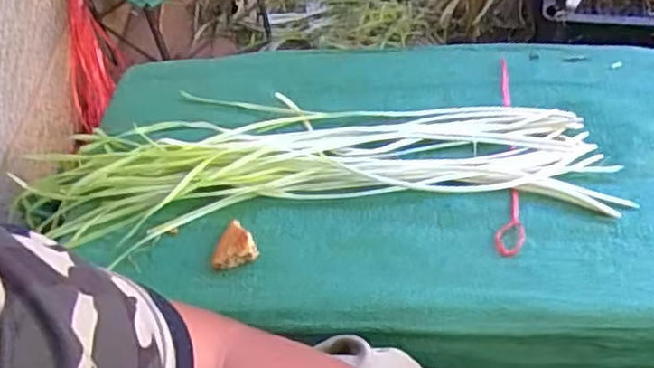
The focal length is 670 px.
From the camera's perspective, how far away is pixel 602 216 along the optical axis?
0.62 meters

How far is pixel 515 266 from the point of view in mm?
603

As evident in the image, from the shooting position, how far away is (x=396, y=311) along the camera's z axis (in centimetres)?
59.0

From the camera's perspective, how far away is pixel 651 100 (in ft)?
2.31

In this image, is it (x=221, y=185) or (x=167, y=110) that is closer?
(x=221, y=185)

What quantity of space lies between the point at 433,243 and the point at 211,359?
34.1cm

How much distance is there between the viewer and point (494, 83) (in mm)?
744

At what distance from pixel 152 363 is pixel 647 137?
1.863 ft

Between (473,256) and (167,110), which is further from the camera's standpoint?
(167,110)

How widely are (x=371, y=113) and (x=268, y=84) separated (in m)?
0.13

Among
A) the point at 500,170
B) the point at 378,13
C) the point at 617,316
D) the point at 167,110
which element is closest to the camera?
the point at 617,316

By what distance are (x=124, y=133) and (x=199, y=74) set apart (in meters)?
0.12

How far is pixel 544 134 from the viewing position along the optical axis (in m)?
0.68

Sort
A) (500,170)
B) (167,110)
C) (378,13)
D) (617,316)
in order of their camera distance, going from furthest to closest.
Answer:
(378,13) > (167,110) > (500,170) > (617,316)

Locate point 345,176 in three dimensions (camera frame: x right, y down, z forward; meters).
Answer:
(0.019, -0.007, 0.669)

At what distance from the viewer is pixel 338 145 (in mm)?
697

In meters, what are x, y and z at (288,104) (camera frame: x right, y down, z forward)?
(-0.043, -0.089, 0.750)

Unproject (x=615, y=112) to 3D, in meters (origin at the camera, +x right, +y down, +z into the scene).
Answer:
(0.304, -0.075, 0.700)

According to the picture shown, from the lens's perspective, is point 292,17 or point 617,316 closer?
point 617,316

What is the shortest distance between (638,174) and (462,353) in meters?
0.25

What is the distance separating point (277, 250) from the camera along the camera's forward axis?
0.64m

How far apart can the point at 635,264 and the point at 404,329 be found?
8.48 inches

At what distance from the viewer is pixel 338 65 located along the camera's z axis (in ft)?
2.55
